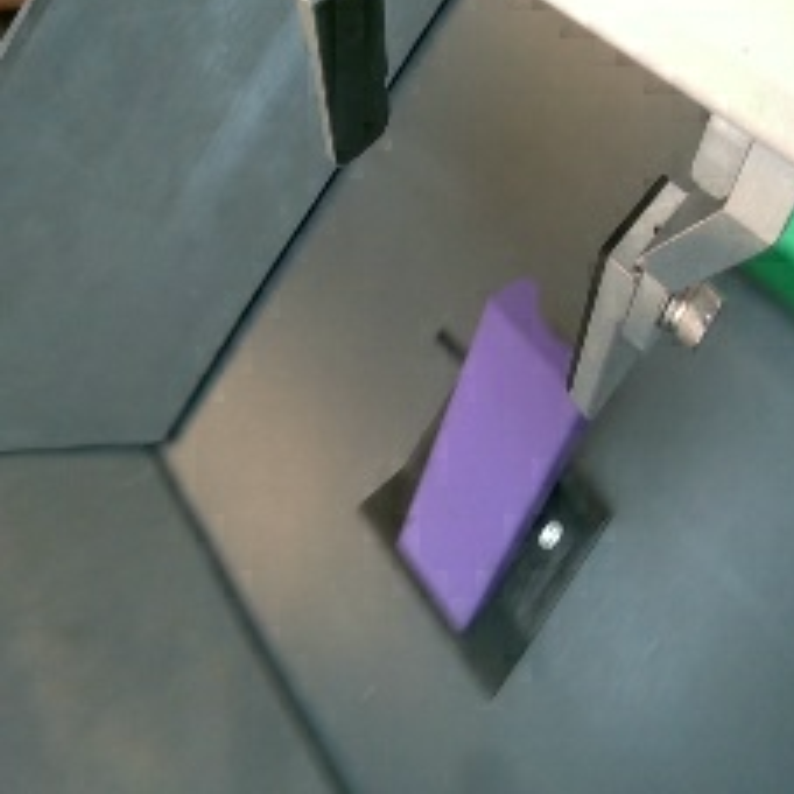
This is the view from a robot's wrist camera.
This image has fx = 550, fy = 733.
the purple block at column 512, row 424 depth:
26.4cm.
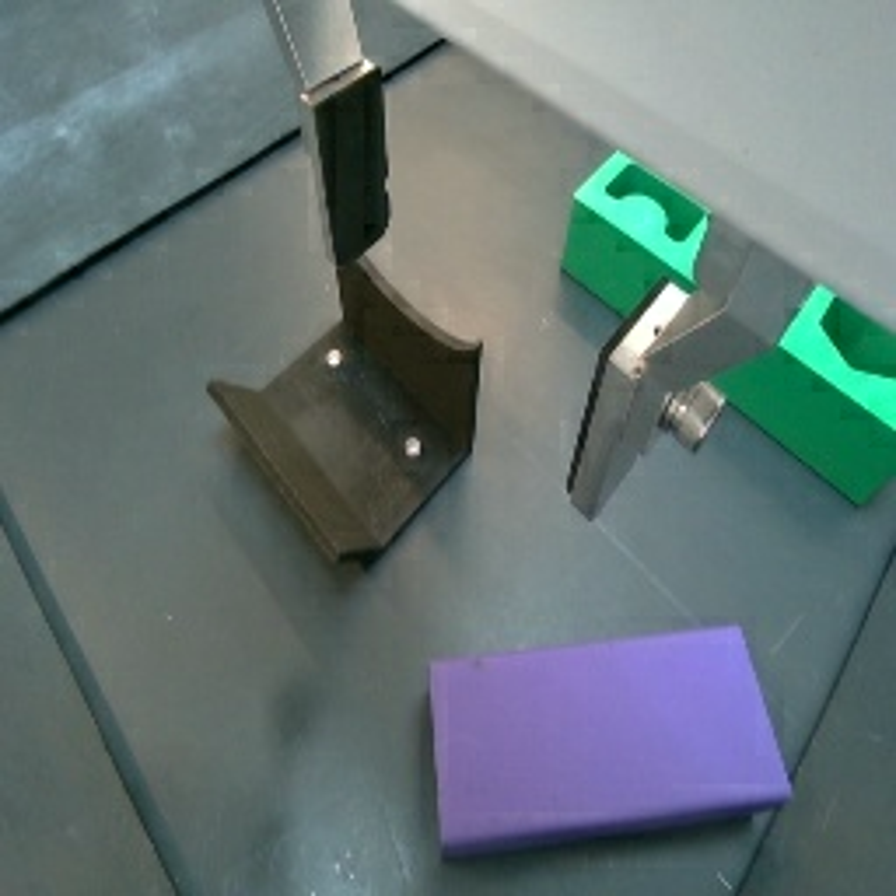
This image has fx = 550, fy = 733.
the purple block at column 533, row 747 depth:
23.5cm.
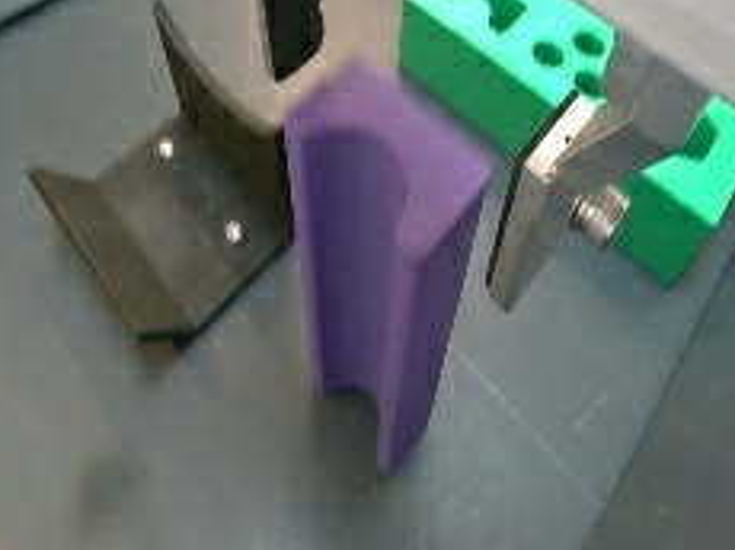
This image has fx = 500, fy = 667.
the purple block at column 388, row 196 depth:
16.7cm.
